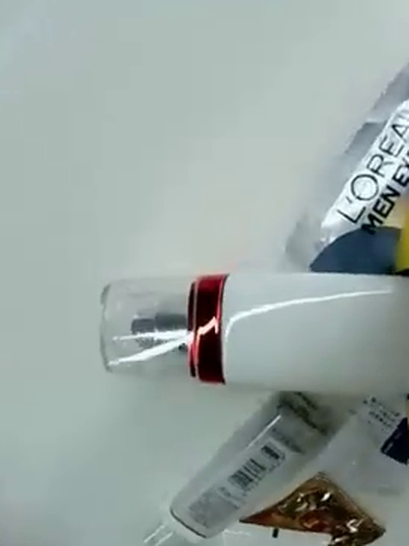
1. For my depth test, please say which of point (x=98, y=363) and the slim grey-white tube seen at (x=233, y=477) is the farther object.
Point (x=98, y=363).
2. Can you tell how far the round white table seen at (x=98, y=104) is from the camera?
Approx. 6.1 inches.
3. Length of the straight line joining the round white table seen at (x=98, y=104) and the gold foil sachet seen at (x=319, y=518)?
Approx. 9.9 inches.
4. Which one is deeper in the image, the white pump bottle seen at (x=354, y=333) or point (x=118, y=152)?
Point (x=118, y=152).
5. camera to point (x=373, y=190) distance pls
Approx. 4.4 inches.
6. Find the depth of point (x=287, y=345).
Approx. 3.4 inches.
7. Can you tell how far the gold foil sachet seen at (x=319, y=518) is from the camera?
Approx. 4.6 inches.
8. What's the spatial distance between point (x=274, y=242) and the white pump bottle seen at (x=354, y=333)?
Approx. 2.2 inches.
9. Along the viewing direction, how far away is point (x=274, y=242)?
Approx. 5.0 inches.
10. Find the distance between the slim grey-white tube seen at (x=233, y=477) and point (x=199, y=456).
Approx. 1.5 inches.
